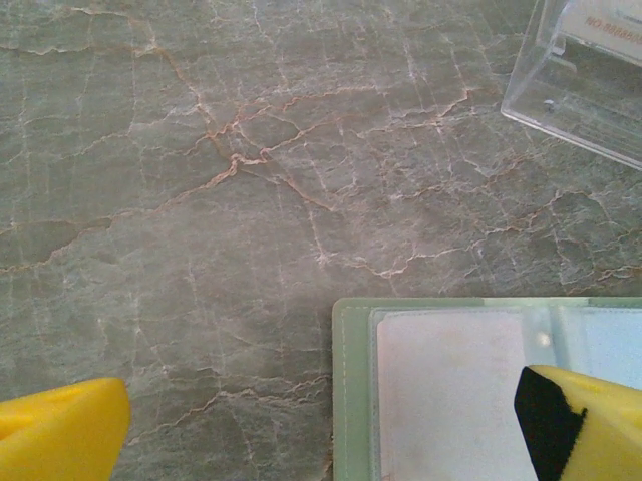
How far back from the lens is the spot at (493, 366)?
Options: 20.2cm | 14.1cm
14.1cm
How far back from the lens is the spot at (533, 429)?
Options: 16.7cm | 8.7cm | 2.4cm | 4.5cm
8.7cm
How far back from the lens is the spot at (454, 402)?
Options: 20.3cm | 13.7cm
13.7cm
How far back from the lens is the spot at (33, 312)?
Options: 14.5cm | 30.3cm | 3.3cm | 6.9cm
14.5cm
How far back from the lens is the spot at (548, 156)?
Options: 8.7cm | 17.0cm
17.0cm
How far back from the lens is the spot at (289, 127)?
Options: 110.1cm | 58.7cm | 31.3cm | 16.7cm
16.7cm
